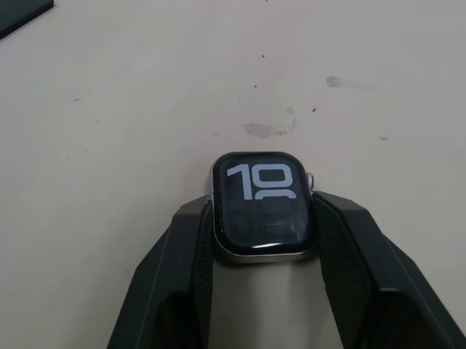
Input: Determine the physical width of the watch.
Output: 0.033 m
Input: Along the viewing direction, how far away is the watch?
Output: 0.091 m
